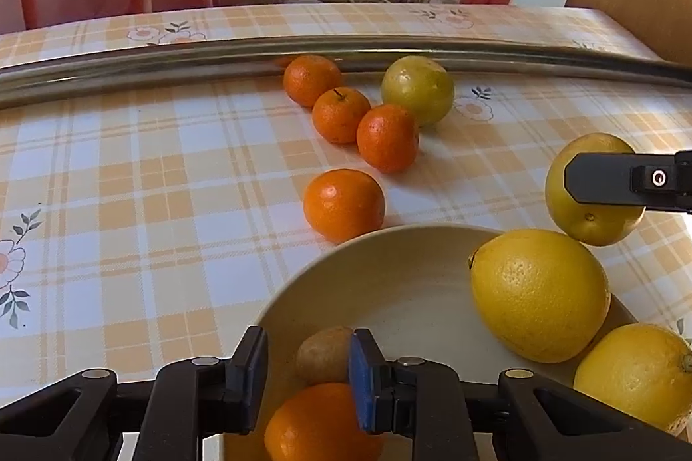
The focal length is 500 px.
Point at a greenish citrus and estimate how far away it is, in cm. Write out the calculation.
Position in the image: (416, 88)
Endpoints: (388, 67), (450, 111)
Size in pixels = √((450 - 388)² + (111 - 67)²) = 76 px
Real size ≈ 4.8 cm
Depth = focal length × real size / size in pixels = 500 × 4.8 / 76 = 31.6 cm
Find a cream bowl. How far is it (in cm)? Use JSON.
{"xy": [380, 236], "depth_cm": 21.1}
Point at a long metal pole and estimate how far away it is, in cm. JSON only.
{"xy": [246, 64], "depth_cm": 31.9}
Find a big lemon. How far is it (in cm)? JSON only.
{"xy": [540, 294], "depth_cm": 17.0}
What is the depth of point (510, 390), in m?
0.087
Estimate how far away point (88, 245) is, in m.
0.226
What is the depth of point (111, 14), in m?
0.670
